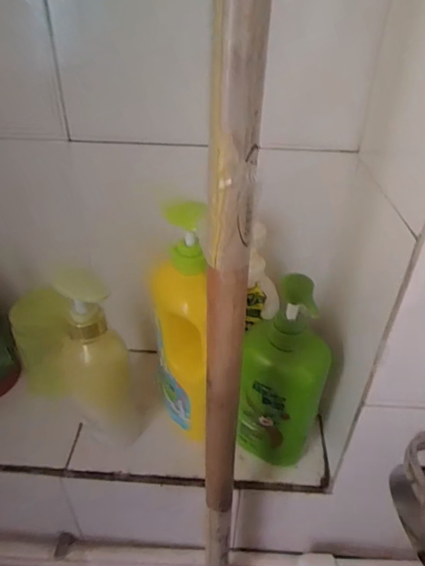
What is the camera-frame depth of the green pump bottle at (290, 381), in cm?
41.5
